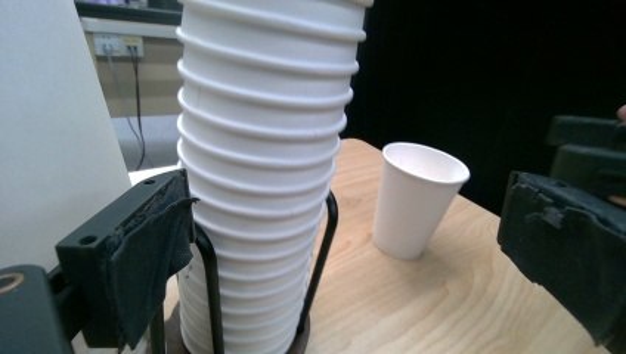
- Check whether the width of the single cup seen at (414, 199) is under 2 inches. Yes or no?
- no
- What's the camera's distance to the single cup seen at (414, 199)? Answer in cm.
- 31.3 centimeters
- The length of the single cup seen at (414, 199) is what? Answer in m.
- 0.126 meters
